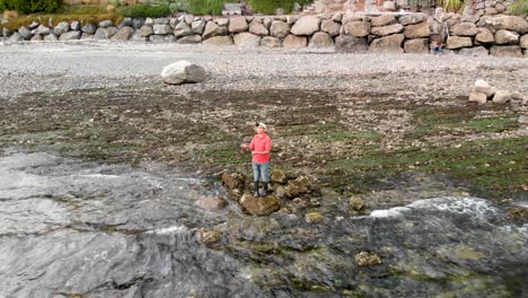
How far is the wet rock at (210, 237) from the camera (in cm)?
738.7
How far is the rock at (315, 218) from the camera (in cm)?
791.0
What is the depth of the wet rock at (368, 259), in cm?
677.3
